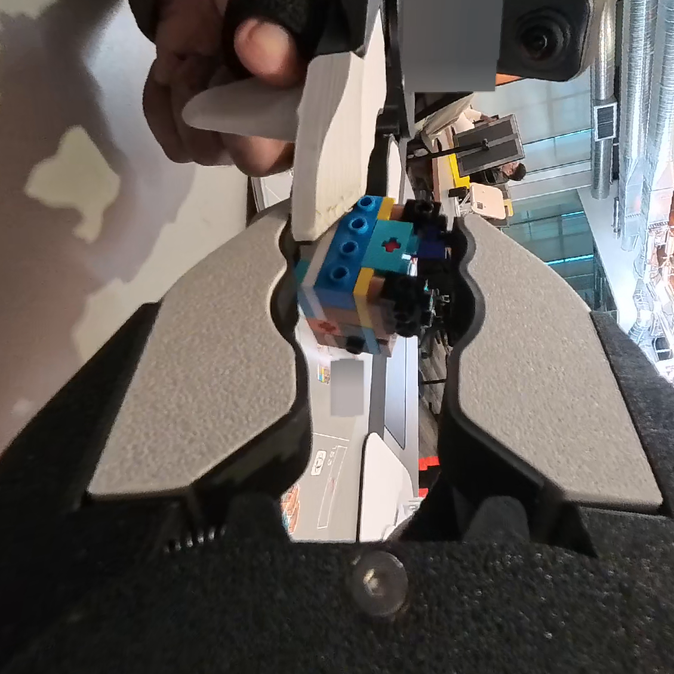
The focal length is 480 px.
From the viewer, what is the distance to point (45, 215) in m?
0.191

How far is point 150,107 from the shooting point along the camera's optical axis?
194 mm

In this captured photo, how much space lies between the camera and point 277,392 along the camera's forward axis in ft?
0.259

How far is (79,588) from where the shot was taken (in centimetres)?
6.1

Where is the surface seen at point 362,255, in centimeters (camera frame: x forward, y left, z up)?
(11.7, -0.7, 2.2)

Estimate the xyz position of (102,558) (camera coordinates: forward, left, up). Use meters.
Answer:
(0.063, 0.026, -0.023)

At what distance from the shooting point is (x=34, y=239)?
0.187 meters

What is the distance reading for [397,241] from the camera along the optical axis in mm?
118

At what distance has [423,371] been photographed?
15.308 ft

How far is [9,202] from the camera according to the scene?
17.8 centimetres

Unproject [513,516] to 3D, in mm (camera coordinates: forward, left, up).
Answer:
(63, -22, -21)

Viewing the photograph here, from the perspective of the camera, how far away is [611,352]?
3.23 inches
